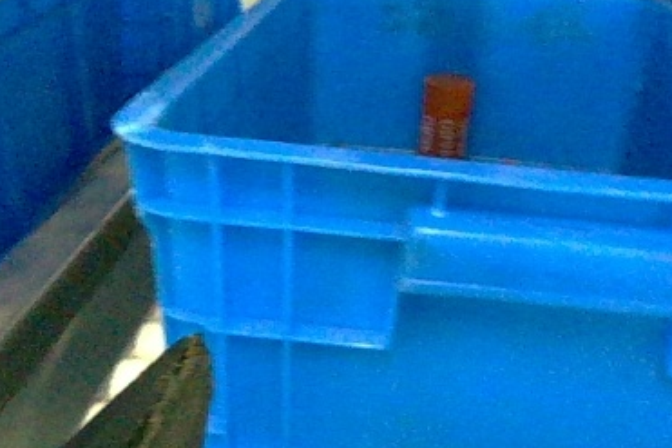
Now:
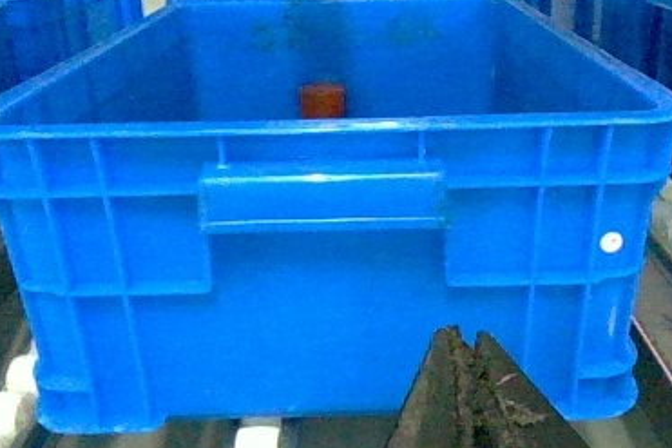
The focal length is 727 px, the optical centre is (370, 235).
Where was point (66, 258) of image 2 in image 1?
[228, 293]
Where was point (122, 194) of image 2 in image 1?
[309, 230]
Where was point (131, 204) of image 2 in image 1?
[313, 239]
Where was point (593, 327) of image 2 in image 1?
out of view
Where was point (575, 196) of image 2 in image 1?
out of view
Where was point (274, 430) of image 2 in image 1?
out of view
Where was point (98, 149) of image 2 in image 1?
[291, 176]
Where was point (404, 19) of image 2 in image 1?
[547, 15]
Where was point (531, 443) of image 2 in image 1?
on the gripper
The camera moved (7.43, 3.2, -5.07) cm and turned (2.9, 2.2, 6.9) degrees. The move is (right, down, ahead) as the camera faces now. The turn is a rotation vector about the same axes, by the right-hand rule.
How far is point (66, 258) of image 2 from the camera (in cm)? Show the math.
In image 1: (228, 293)
Lens distortion: small
With the camera's turn undone = (228, 293) rotated by (-2.9, -2.2, -6.9) degrees = (208, 349)
Disparity in x = 208 - 66 = 142 px
Pixels from centre = 208 - 370 = -162 px
Depth = (focal length * move right - pixels from centre * move ahead) / disparity = (727 * 7.43 - (-162) * (-5.07)) / 142 = (5401.61 - 821.34) / 142 = 4580.27 / 142 = 32.3 cm
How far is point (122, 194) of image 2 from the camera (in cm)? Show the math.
In image 1: (309, 230)
Lens distortion: small
With the camera's turn undone = (309, 230) rotated by (-2.9, -2.2, -6.9) degrees = (283, 276)
Disparity in x = 283 - 122 = 161 px
Pixels from centre = 283 - 370 = -87 px
Depth = (focal length * move right - pixels from centre * move ahead) / disparity = (727 * 7.43 - (-87) * (-5.07)) / 161 = (5401.61 - 441.09) / 161 = 4960.52 / 161 = 30.8 cm
